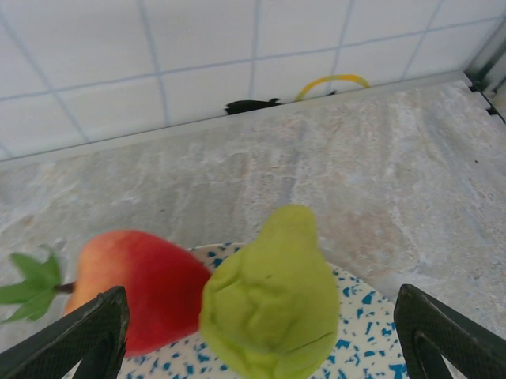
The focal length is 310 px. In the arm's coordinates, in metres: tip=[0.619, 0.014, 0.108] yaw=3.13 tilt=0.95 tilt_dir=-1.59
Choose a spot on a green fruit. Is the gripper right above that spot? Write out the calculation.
Green fruit: at (269, 303)
Spot straight below the gripper: (261, 314)
Offset right in the image ≈ 0.003 m
Offset up in the image ≈ 0.004 m
Image right, in the arm's axes = (cos(yaw), sin(yaw)) = (cos(3.13), sin(3.13)) = (-1.000, 0.012)
Image up, in the arm's axes = (-sin(yaw), cos(yaw)) = (-0.012, -1.000)
Move = offset right * image right + offset up * image up = 0.003 * (-1.000, 0.012) + 0.004 * (-0.012, -1.000) = (-0.003, -0.004) m
New position = tip + move = (0.619, 0.014) + (-0.003, -0.004) = (0.616, 0.010) m
Length of the move = sqrt((-0.003)^2 + (-0.004)^2) = 0.005 m
Lined up (within 0.02 m)? 0.005 < 0.02, so yes
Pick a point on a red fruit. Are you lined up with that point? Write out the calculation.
Red fruit: at (138, 288)
Spot straight below the gripper: (261, 314)
Offset right in the image ≈ -0.054 m
Offset up in the image ≈ 0.012 m
Image right, in the arm's axes = (cos(yaw), sin(yaw)) = (cos(3.13), sin(3.13)) = (-1.000, 0.012)
Image up, in the arm's axes = (-sin(yaw), cos(yaw)) = (-0.012, -1.000)
Move = offset right * image right + offset up * image up = -0.054 * (-1.000, 0.012) + 0.012 * (-0.012, -1.000) = (0.054, -0.013) m
New position = tip + move = (0.619, 0.014) + (0.054, -0.013) = (0.673, 0.001) m
Length of the move = sqrt(0.054^2 + (-0.013)^2) = 0.056 m
Lined up (within 0.02 m)? 0.056 >= 0.02, so no
